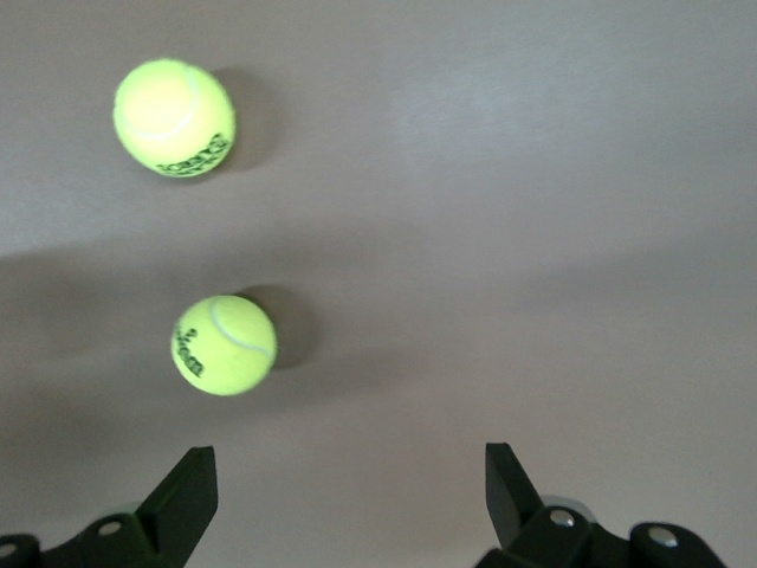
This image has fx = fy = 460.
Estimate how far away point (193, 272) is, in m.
0.33
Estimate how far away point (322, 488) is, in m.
0.37
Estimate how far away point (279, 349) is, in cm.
34.6
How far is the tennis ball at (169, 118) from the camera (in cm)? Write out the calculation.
Actual size ~ 6.5 cm
Edge pixels: (114, 118), (233, 118)
Size in pixels = 233 - 114 = 119 px
Distance from the camera = focal length * actual size / size in pixels = 460 * 6.5 / 119 = 25.1 cm
